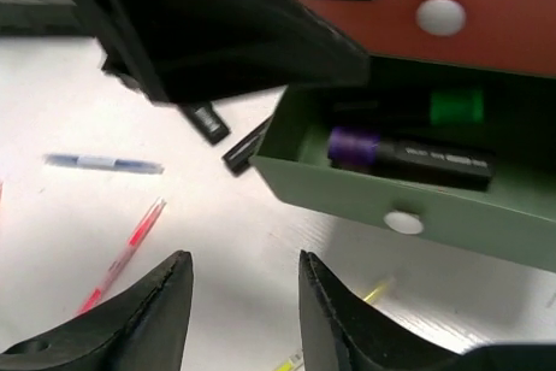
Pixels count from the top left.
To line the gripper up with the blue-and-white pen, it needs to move 18.8 cm to the left.
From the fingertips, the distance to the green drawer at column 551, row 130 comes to 24.3 cm.
